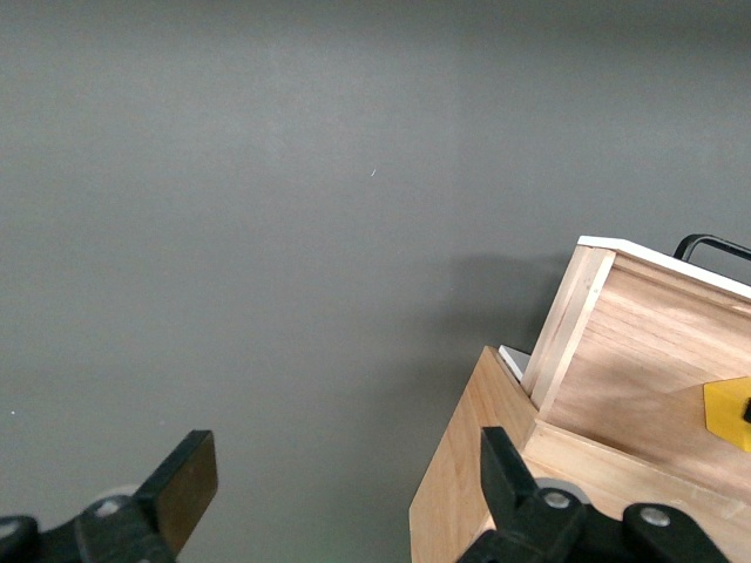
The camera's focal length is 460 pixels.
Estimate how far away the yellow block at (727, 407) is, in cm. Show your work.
Actual size ~ 5.6 cm
Endpoints: (727, 380), (727, 440)
Size in the image = 440 - 380 = 60 px
Depth = focal length * actual size / size in the image = 460 * 5.6 / 60 = 42.9 cm
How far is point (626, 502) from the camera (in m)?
0.381
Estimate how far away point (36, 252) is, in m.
0.570
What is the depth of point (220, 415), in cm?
60.8
